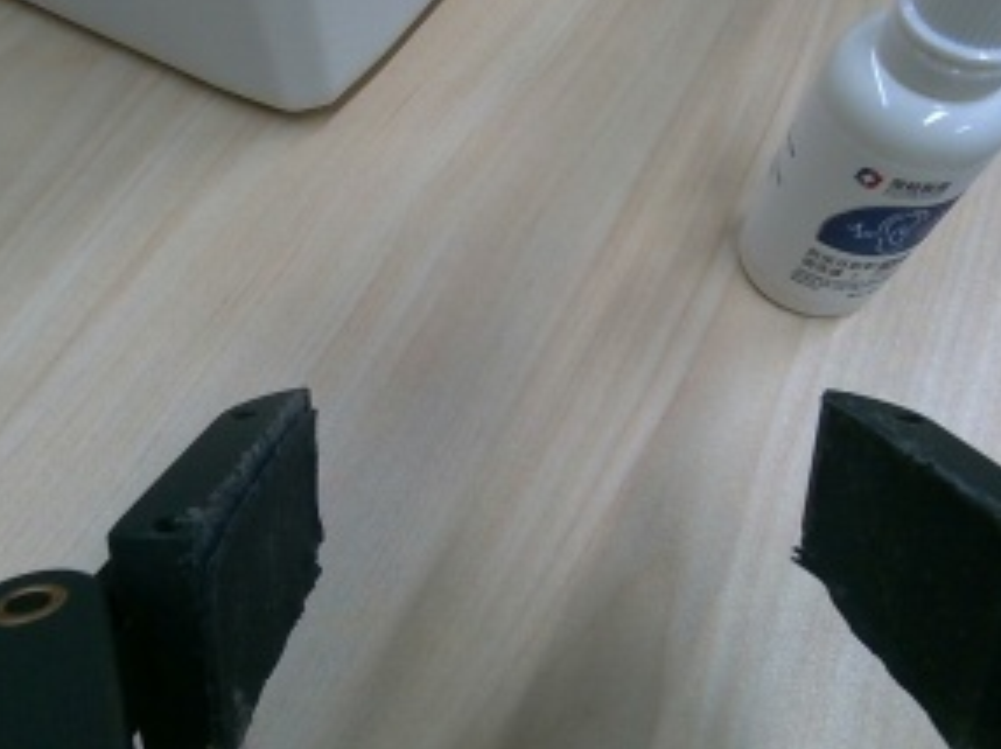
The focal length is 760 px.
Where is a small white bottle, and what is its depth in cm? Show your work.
Pixel: (911, 110)
Edges: (831, 57), (973, 178)
Apparent size = sqrt((973 - 831)^2 + (178 - 57)^2) = 187 px
Physical size ≈ 2.9 cm
Distance from the camera = focal length * physical size / apparent size = 760 * 2.9 / 187 = 11.8 cm
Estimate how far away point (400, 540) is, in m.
0.14
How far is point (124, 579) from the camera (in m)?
0.07
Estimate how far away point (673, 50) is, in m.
0.19
